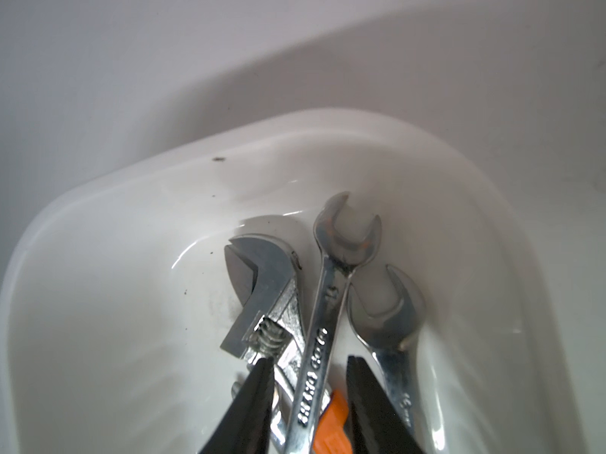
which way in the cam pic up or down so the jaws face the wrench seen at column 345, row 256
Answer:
up
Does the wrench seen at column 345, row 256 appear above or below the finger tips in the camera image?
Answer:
above
